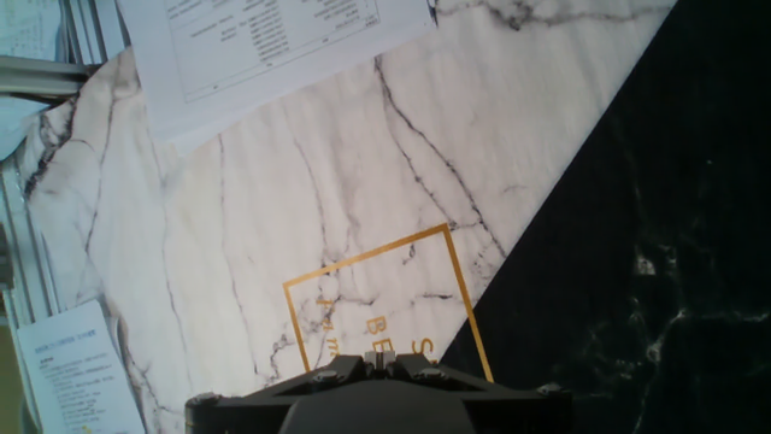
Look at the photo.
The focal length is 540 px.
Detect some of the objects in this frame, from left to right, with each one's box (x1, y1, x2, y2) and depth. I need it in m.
white printed paper: [18, 300, 145, 434], 0.653 m
white printed paper: [120, 0, 435, 145], 0.512 m

